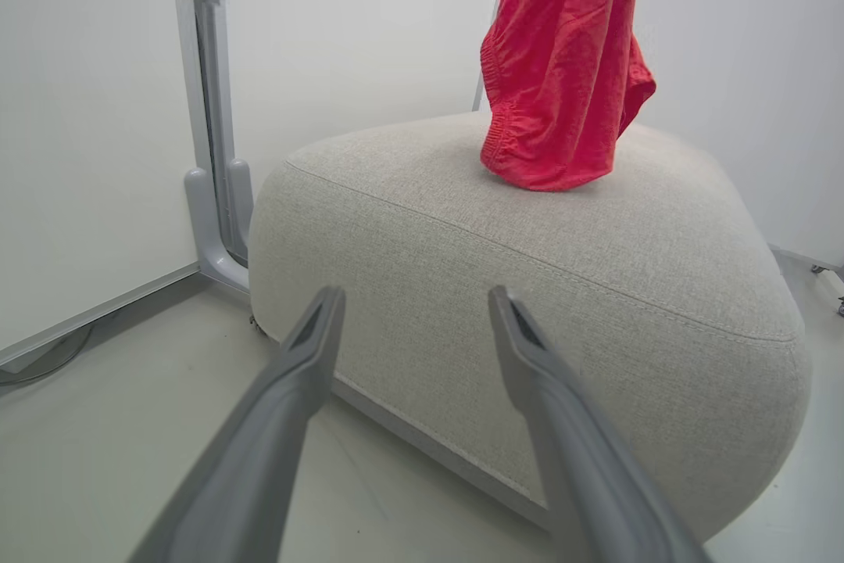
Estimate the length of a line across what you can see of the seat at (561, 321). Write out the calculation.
Actual size ≈ 53.9 cm
Edge pixels: (250, 288), (805, 347)
Apparent size = √((805 − 250)² + (347 − 288)²) = 558 px
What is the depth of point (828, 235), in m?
1.077
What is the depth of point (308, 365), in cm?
7.9
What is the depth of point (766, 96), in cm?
99.5
